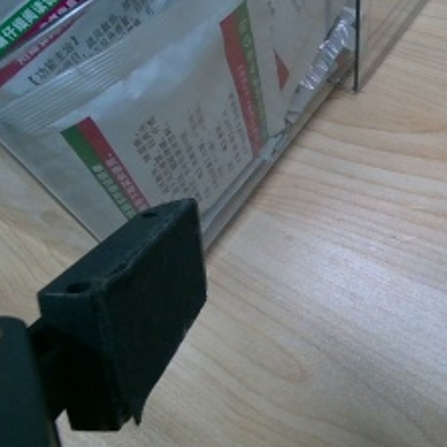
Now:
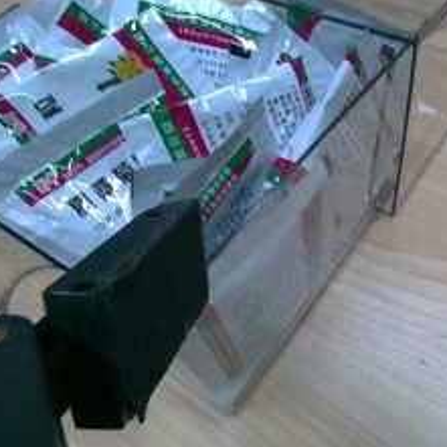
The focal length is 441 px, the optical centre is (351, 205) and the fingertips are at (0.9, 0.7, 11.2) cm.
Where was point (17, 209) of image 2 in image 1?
out of view
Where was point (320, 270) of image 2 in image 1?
[266, 137]
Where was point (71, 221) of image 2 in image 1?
out of view
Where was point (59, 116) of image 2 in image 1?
out of view
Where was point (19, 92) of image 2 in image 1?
out of view
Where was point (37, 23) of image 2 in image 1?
out of view
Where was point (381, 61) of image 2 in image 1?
out of view
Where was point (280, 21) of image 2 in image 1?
out of view
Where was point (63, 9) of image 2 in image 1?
out of view
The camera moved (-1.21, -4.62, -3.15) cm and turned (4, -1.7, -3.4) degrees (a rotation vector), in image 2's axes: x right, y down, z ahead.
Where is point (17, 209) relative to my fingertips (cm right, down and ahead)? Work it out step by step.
Same point in image 1: out of view, so can't triangulate
Estimated depth ~ 13.8 cm
Right of the camera ~ -10.6 cm
Down from the camera ~ 0.1 cm
From the fingertips = (right, down, depth) - fingertips = (-10.6, 0.1, 13.8) - (0.9, 0.7, 11.2) = (-11.5, -0.6, 2.6) cm
Between the fingers? no
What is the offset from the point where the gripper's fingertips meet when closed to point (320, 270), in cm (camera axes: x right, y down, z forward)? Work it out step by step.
Same point in image 1: (266, 137)
Lens distortion: small
Without the rotation = (266, 137) rotated by (-4, 1.7, 3.4) degrees = (283, 164)
Disparity in y = 164 - 270 = -106 px
Pixels from centre = 164 - 205 = -41 px
Depth = (focal length * move down - pixels from centre * move ahead) / disparity = (441 * (-4.62) - (-41) * (-3.15)) / (-106) = (-2037.42 - 129.15) / (-106) = -2166.57 / (-106) = 20.4 cm
Right of the camera = (x - centre x) * depth / focal length = (320 - 351) * 20.4 / 441 = -1.4 cm
Down from the camera = (y - centre y) * depth / focal length = (270 - 205) * 20.4 / 441 = 3.0 cm
From the fingertips = (right, down, depth) - fingertips = (-1.4, 3.0, 20.4) - (0.9, 0.7, 11.2) = (-2.3, 2.3, 9.2) cm
Between the fingers? no
